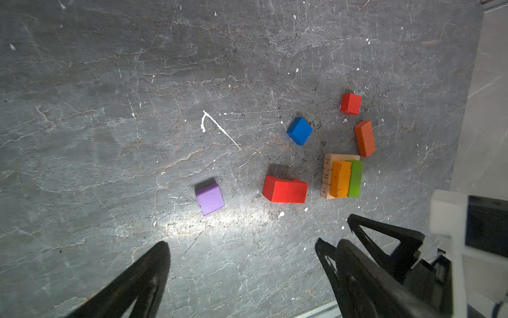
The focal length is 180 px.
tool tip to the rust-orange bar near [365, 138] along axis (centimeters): 24.6
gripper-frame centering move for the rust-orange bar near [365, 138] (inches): right: 8.5, then down: 1.8
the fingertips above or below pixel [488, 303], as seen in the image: above
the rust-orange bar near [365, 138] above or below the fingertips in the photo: above
